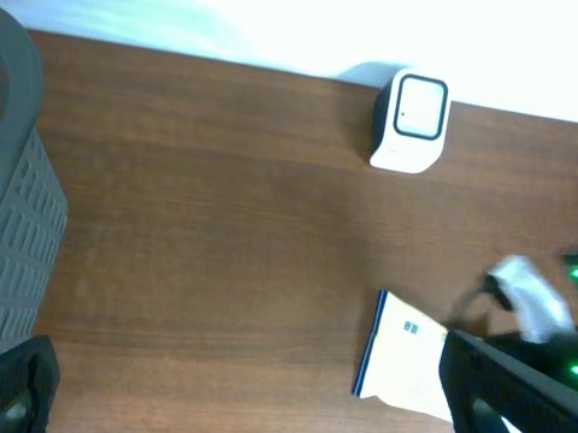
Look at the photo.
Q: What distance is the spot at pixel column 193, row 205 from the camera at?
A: 51.9 centimeters.
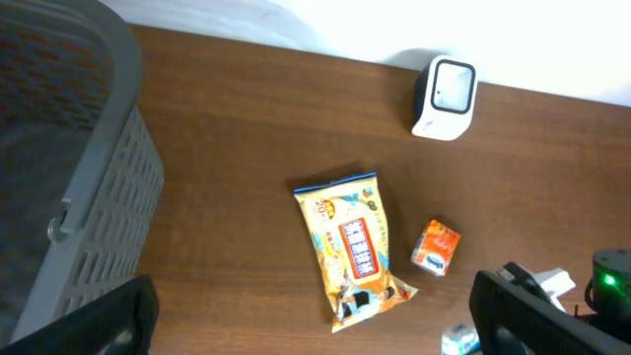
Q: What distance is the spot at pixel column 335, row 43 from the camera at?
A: 58.3 centimeters.
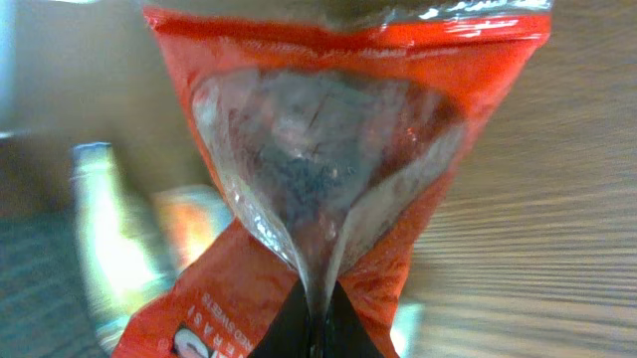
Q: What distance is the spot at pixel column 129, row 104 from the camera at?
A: 25.7 centimeters.
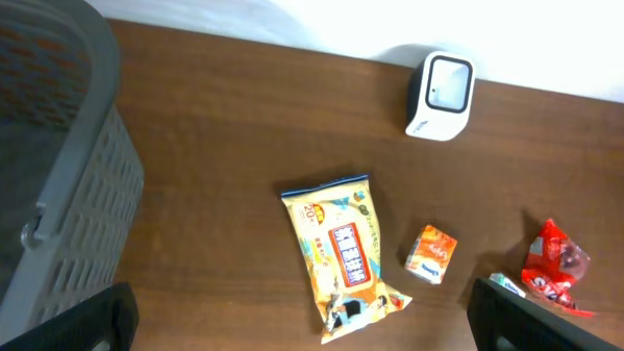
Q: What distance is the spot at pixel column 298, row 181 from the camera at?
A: 53.6 centimeters.
